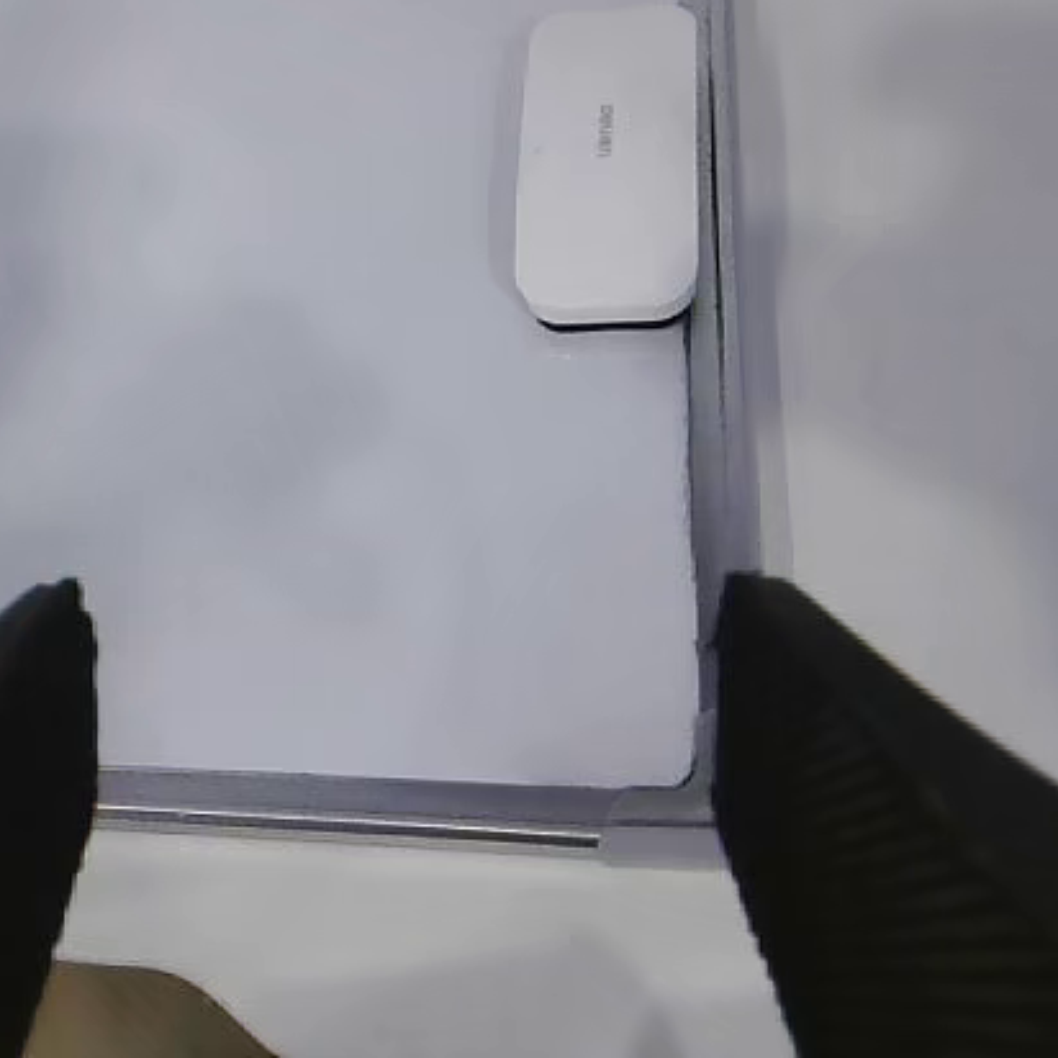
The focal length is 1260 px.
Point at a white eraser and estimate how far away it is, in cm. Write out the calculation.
Position in the image: (607, 127)
Edges: (520, 168), (694, 168)
Size in pixels = 694 - 520 = 174 px
True size ≈ 6.0 cm
Depth = focal length × true size / size in pixels = 1260 × 6.0 / 174 = 43.4 cm
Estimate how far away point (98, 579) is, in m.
0.434
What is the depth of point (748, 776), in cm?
11.0
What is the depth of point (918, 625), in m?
0.376
